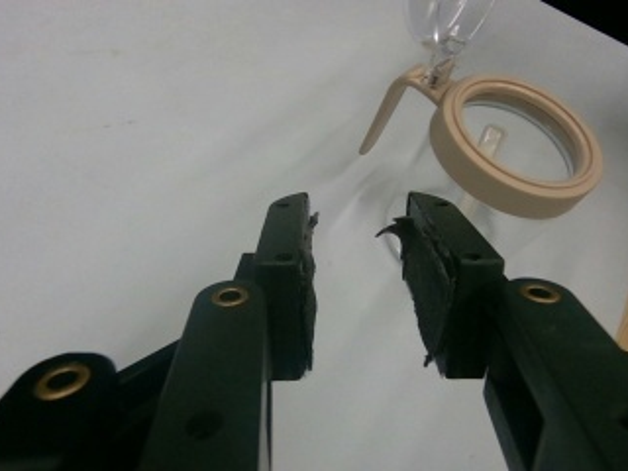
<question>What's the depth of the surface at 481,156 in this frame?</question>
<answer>181mm</answer>
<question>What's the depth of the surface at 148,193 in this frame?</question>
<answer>248mm</answer>
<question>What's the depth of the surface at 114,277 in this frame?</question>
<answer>217mm</answer>
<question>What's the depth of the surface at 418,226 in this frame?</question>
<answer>100mm</answer>
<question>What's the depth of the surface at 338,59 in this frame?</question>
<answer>356mm</answer>
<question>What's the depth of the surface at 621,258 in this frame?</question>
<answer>294mm</answer>
